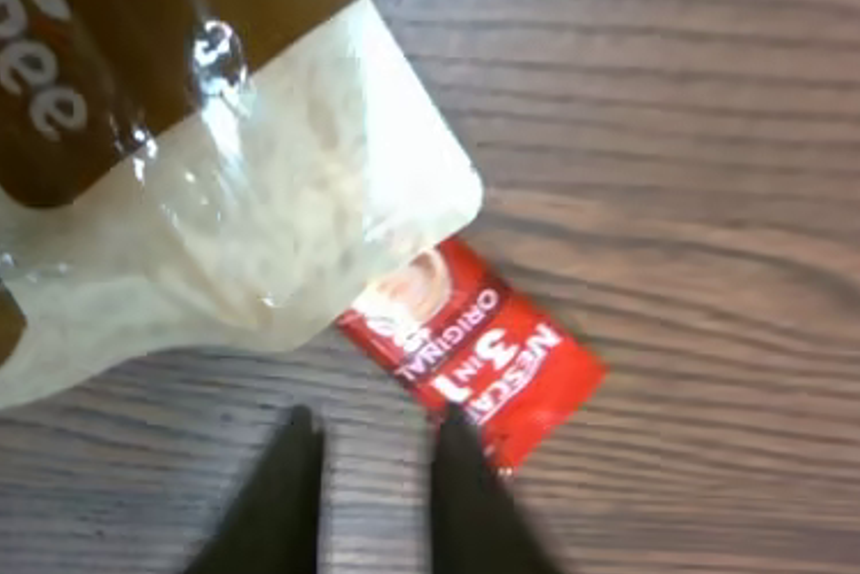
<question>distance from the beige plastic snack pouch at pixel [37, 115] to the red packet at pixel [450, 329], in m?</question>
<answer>Around 0.083m, point to point.</answer>
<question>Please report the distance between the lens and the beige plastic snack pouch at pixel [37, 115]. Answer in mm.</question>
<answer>115mm from the camera.</answer>
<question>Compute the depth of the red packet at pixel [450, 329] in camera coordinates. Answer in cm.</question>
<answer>14.4cm, roughly.</answer>
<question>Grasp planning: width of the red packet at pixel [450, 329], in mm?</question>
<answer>I'd estimate 29mm.</answer>
